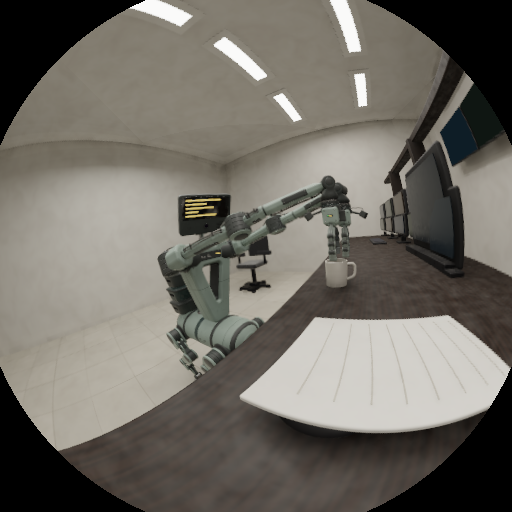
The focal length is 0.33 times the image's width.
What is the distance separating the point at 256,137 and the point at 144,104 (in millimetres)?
2557

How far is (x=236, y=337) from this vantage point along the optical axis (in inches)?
28.66

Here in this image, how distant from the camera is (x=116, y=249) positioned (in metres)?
2.194

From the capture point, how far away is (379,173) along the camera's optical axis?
247.8 cm

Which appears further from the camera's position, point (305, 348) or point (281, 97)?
point (281, 97)

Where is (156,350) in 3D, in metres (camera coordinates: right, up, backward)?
(-1.033, -0.981, -1.337)

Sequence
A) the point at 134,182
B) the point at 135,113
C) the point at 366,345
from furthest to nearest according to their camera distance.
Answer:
the point at 134,182, the point at 135,113, the point at 366,345

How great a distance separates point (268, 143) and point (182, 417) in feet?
15.151

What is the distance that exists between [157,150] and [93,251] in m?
2.461

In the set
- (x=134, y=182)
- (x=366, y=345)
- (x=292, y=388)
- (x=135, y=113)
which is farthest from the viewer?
(x=134, y=182)

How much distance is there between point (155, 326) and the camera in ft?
6.118

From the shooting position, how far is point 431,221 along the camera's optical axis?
490 mm

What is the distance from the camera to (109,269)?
206.8 cm

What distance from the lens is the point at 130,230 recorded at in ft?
7.946

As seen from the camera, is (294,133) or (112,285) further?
(294,133)

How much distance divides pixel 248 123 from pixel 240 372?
3731 mm

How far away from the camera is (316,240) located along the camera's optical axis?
3.546 m

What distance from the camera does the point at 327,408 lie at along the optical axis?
0.316 ft

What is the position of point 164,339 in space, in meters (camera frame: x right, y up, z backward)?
(-1.046, -0.955, -1.559)

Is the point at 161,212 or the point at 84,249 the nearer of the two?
the point at 84,249

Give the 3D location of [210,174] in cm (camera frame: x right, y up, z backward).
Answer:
(-123.5, 221.3, -408.0)

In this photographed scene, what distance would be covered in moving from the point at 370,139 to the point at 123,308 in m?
5.857

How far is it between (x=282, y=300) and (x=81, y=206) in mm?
3649
